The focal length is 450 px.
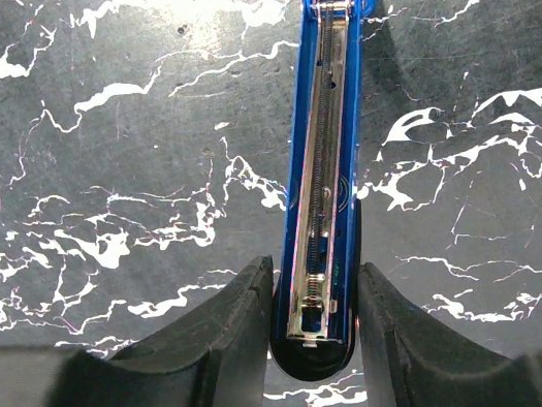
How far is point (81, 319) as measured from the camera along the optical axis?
0.366m

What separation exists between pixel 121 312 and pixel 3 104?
161 millimetres

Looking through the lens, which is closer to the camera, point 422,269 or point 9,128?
point 422,269

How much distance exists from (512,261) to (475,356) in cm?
19.4

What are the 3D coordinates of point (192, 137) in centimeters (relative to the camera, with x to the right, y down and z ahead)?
(-4.3, -3.7, 25.9)

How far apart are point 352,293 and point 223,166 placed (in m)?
0.142

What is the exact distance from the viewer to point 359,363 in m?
0.298

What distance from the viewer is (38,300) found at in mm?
369

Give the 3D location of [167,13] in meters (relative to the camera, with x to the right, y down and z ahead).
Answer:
(-0.051, -0.094, 0.231)

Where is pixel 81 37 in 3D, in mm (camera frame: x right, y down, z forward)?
(-101, -89, 252)

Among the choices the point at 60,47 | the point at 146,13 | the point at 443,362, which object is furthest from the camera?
the point at 60,47

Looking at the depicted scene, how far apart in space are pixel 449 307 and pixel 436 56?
146 mm

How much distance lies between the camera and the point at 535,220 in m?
0.218

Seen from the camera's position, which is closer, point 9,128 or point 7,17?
point 7,17

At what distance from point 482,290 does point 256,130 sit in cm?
15.8

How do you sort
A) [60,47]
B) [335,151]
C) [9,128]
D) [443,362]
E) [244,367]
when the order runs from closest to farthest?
[443,362] < [244,367] < [335,151] < [60,47] < [9,128]

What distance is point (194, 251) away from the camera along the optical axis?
0.975ft

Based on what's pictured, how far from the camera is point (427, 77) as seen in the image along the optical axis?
0.205m

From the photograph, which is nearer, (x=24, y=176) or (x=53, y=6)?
(x=53, y=6)

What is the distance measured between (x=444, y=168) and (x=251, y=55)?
113mm

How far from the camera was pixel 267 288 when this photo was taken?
136 millimetres

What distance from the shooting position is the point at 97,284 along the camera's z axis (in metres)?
0.340

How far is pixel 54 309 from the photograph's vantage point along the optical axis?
369 mm
